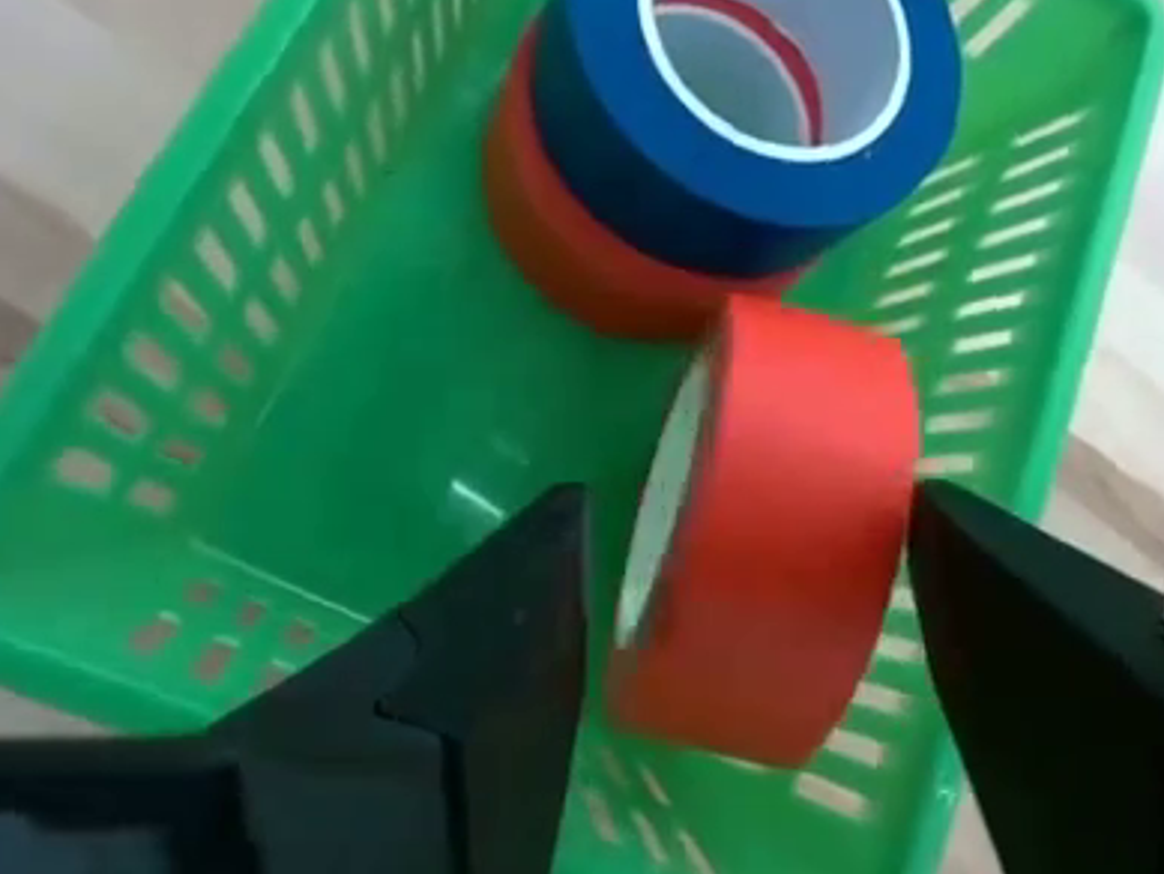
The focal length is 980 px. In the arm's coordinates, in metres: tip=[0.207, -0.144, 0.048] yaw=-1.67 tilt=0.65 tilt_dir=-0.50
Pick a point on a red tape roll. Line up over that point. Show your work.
Red tape roll: at (773, 540)
Going straight down, the gripper lands at: (774, 535)
Gap right in the image ≈ -0.002 m
Gap up in the image ≈ -0.001 m
Image right, in the arm's axes = (cos(yaw), sin(yaw)) = (cos(-1.67), sin(-1.67)) = (-0.099, -0.995)
Image up, in the arm's axes = (-sin(yaw), cos(yaw)) = (0.995, -0.099)
Move = gap right × image right + gap up × image up = -0.002 × (-0.099, -0.995) + (-0.001) × (0.995, -0.099) = (-0.001, 0.002) m
Goal = tip + move = (0.207, -0.144) + (-0.001, 0.002) = (0.206, -0.142) m
Length of the move = √((-0.001)² + 0.002²) = 0.002 m
Lined up before the move (within 0.02 m)? 0.002 < 0.02, so yes
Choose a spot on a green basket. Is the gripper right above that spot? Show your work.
Green basket: at (178, 483)
Going straight down, the gripper lands at: (774, 535)
Gap right in the image ≈ -0.071 m
Gap up in the image ≈ 0.009 m
Image right, in the arm's axes = (cos(yaw), sin(yaw)) = (cos(-1.67), sin(-1.67)) = (-0.099, -0.995)
Image up, in the arm's axes = (-sin(yaw), cos(yaw)) = (0.995, -0.099)
Move = gap right × image right + gap up × image up = -0.071 × (-0.099, -0.995) + 0.009 × (0.995, -0.099) = (0.016, 0.070) m
Goal = tip + move = (0.207, -0.144) + (0.016, 0.070) = (0.223, -0.074) m
Length of the move = √(0.016² + 0.070²) = 0.072 m
Lined up (within 0.02 m)? 0.072 ≥ 0.02, so no
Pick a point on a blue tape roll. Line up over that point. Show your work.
Blue tape roll: at (758, 43)
Going straight down, the gripper lands at: (774, 535)
Gap right in the image ≈ 0.007 m
Gap up in the image ≈ 0.076 m
Image right, in the arm's axes = (cos(yaw), sin(yaw)) = (cos(-1.67), sin(-1.67)) = (-0.099, -0.995)
Image up, in the arm's axes = (-sin(yaw), cos(yaw)) = (0.995, -0.099)
Move = gap right × image right + gap up × image up = 0.007 × (-0.099, -0.995) + 0.076 × (0.995, -0.099) = (0.075, -0.014) m
Goal = tip + move = (0.207, -0.144) + (0.075, -0.014) = (0.282, -0.158) m
Length of the move = √(0.075² + (-0.014)²) = 0.076 m
Lined up before the move (within 0.02 m)? 0.076 ≥ 0.02, so no
